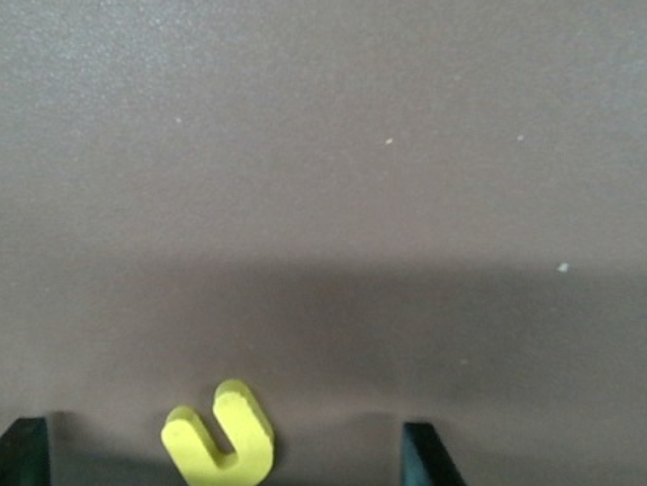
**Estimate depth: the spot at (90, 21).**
I'd say 13.9 cm.

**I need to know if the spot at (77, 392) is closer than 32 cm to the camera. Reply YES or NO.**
YES

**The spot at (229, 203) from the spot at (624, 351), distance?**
I'd say 10.4 cm.

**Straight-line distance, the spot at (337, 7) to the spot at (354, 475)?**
Straight line: 11.6 cm.

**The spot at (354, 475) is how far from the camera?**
It's 15.7 cm away.

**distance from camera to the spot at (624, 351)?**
About 15.8 cm from the camera.

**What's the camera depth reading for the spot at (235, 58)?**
It's 14.3 cm away.

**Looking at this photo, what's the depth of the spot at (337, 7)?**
That's 14.3 cm.

